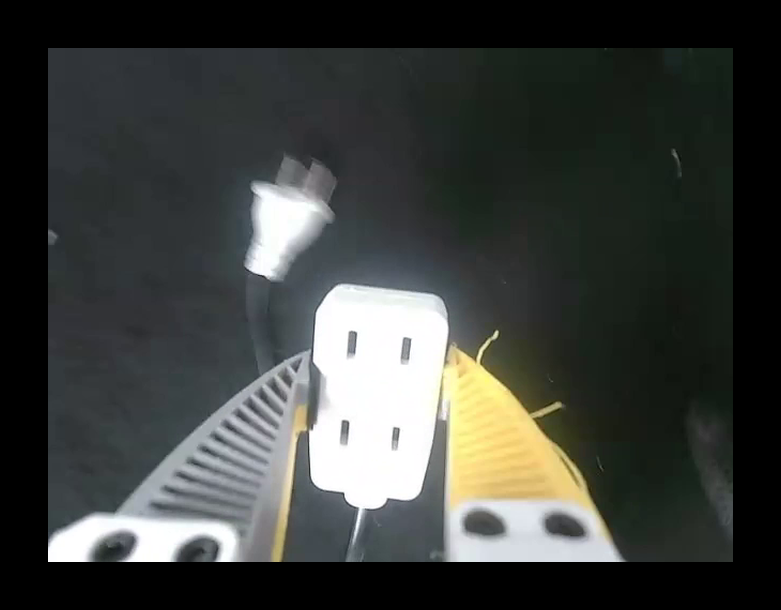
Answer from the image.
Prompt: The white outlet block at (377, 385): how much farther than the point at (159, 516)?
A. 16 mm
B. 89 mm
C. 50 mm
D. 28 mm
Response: C. 50 mm

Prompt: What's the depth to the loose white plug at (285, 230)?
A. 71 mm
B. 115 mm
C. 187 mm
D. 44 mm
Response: C. 187 mm

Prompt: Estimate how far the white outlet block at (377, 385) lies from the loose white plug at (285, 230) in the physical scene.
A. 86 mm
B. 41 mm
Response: A. 86 mm

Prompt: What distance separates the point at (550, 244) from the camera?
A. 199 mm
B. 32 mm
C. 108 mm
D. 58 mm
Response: A. 199 mm

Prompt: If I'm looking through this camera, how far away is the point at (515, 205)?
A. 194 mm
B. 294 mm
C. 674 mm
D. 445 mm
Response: A. 194 mm

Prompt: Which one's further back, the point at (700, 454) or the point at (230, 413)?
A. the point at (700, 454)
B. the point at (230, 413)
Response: A. the point at (700, 454)

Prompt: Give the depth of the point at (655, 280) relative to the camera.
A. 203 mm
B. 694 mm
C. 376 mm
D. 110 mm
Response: A. 203 mm

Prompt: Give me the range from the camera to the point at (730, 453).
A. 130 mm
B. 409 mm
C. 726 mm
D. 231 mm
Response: D. 231 mm

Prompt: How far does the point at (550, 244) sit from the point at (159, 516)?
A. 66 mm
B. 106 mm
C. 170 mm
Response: C. 170 mm

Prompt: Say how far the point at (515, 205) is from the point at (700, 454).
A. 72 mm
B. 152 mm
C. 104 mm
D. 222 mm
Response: B. 152 mm

